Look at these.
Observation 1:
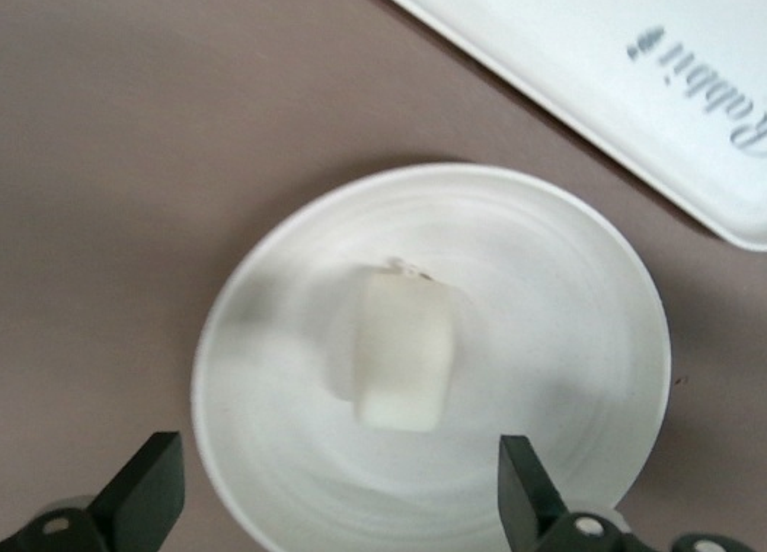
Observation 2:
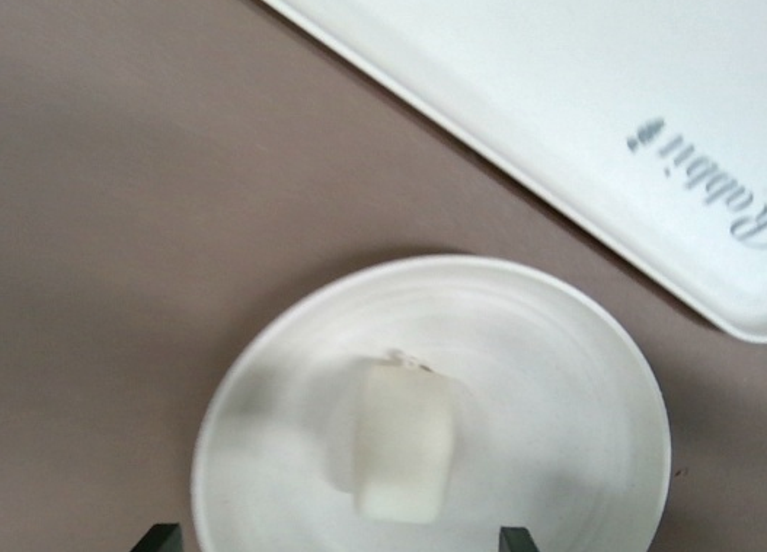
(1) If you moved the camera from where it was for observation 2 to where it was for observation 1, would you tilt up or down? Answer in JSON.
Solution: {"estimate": "down"}
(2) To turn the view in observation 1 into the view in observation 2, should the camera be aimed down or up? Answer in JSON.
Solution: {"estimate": "up"}
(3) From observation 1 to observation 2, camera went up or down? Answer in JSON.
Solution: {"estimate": "up"}
